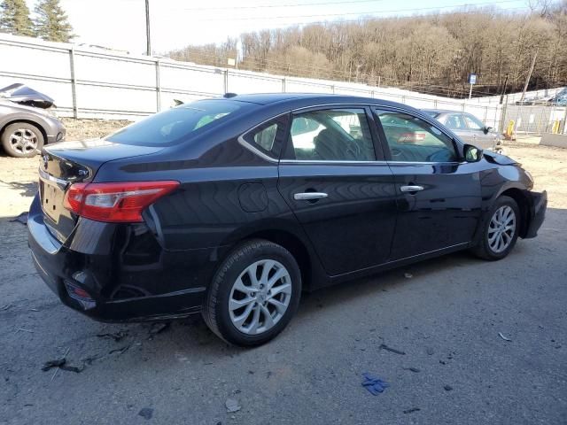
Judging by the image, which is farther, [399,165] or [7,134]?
[7,134]

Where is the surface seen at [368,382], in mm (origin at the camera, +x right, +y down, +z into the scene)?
(494, 995, 2613)

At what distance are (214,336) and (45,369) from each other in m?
1.04

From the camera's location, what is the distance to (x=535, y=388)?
2.59 meters

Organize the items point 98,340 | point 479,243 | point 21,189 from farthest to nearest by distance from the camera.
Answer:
1. point 21,189
2. point 479,243
3. point 98,340

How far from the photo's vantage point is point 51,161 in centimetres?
282

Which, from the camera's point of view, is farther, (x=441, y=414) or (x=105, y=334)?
(x=105, y=334)

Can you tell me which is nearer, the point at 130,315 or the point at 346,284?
the point at 130,315

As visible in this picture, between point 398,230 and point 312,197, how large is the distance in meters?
0.96

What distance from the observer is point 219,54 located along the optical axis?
198 feet

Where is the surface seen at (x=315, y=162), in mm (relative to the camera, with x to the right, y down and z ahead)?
(227, -351, 3141)

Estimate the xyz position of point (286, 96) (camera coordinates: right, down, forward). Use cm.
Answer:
(2, -88, 340)

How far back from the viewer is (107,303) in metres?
2.43

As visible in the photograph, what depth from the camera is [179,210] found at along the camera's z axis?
2.50 meters

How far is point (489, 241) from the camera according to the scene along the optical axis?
456cm

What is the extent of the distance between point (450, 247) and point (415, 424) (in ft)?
7.30

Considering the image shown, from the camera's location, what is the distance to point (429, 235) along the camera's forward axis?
3.90 m

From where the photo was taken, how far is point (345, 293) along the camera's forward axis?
12.7ft

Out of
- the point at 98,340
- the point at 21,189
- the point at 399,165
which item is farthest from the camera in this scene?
the point at 21,189

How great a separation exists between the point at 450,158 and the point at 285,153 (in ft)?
6.37

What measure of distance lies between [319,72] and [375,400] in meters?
75.3

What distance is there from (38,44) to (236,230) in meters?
16.6

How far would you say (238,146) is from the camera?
9.23 ft
